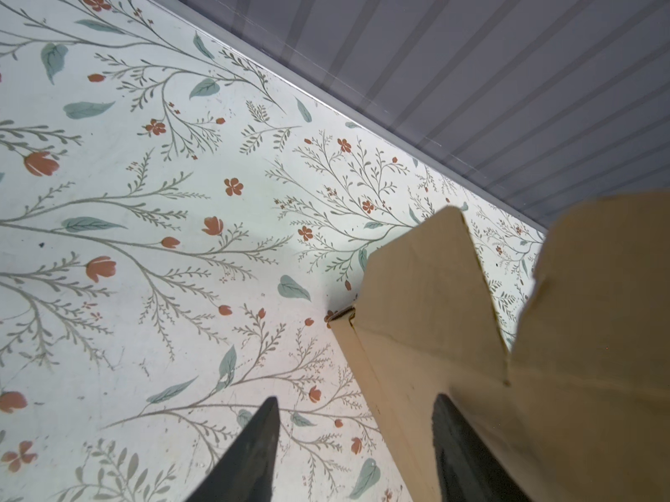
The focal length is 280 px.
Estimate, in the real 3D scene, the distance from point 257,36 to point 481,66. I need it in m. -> 0.267 m
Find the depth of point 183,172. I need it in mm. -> 240 mm
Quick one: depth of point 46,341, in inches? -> 6.9 in
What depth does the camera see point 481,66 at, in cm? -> 32.5 cm
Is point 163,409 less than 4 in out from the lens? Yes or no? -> no
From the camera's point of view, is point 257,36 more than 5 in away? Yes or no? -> yes
